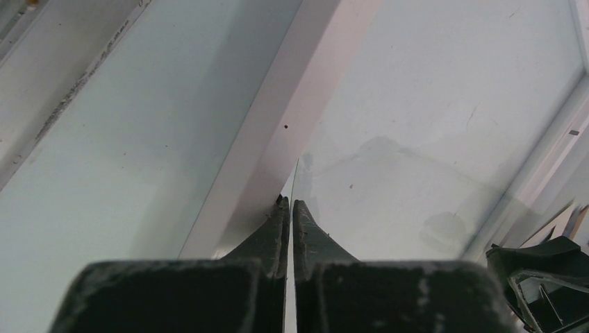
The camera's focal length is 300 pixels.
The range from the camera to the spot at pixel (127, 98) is 0.109 m.
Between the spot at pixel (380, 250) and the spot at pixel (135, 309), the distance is 0.243 m.
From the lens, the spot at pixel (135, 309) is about 0.031 m away.
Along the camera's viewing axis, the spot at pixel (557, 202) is 0.475 m out.
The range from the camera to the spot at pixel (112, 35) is 0.100 m.
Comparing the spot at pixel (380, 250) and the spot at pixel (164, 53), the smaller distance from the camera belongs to the spot at pixel (164, 53).
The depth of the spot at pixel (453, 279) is 0.033 m.
